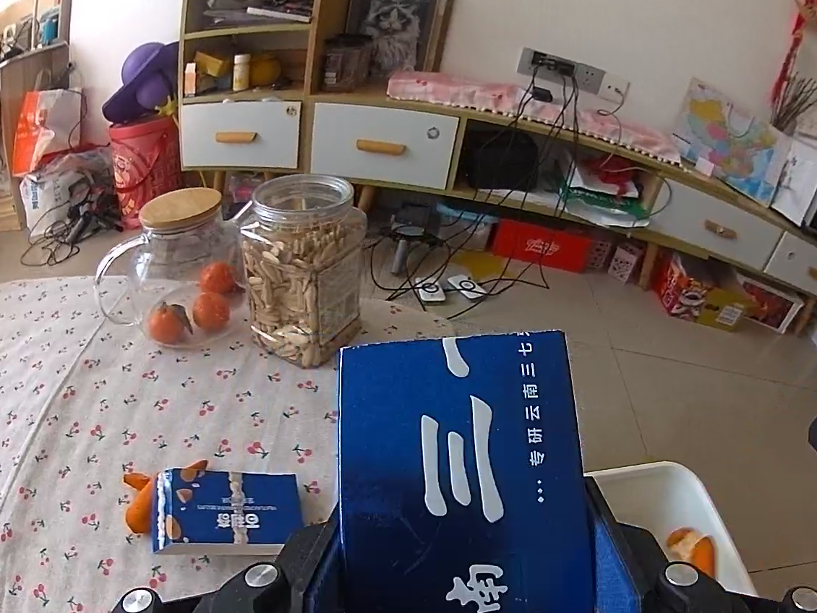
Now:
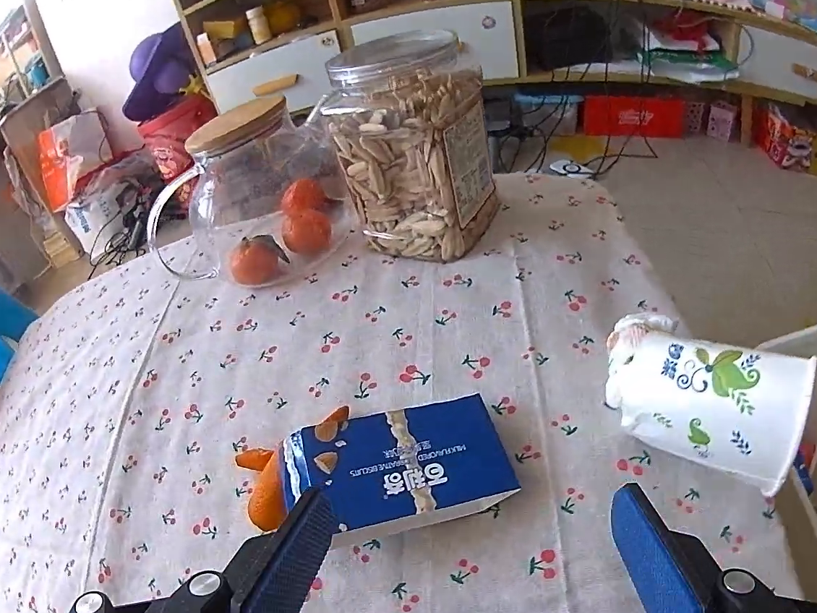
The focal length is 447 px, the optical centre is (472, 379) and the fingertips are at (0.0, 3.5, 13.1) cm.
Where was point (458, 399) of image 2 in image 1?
[280, 475]
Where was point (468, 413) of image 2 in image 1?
[284, 486]
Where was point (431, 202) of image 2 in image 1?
[302, 321]
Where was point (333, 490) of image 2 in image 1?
[184, 515]
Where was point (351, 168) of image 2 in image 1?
[251, 278]
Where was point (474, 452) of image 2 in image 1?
[281, 513]
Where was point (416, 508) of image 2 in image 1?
[234, 540]
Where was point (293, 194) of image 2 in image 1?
[210, 274]
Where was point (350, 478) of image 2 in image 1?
[196, 509]
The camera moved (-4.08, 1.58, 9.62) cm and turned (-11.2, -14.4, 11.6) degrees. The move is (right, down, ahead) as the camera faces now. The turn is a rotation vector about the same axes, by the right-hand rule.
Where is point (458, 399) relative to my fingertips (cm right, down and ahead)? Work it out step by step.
In image 1: (280, 475)
Lens distortion: too large to triangulate
Depth by eye ≈ 21.9 cm
Right of the camera = (x - centre x) * depth / focal length = (458 - 472) * 21.9 / 447 = -0.7 cm
Down from the camera = (y - centre y) * depth / focal length = (399 - 379) * 21.9 / 447 = 1.0 cm
Offset = (right, down, depth) - fingertips = (-0.7, 1.0, 21.9) - (0.0, 3.5, 13.1) = (-0.7, -2.5, 8.8) cm
Would the fingertips close on that exact spot? no
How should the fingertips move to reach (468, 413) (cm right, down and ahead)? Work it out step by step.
In image 1: (284, 486)
Lens distortion: too large to triangulate
Depth by eye ≈ 21.4 cm
Right of the camera = (x - centre x) * depth / focal length = (468 - 472) * 21.4 / 447 = -0.2 cm
Down from the camera = (y - centre y) * depth / focal length = (413 - 379) * 21.4 / 447 = 1.6 cm
Offset = (right, down, depth) - fingertips = (-0.2, 1.6, 21.4) - (0.0, 3.5, 13.1) = (-0.2, -1.9, 8.3) cm
Would the fingertips close on that exact spot? no
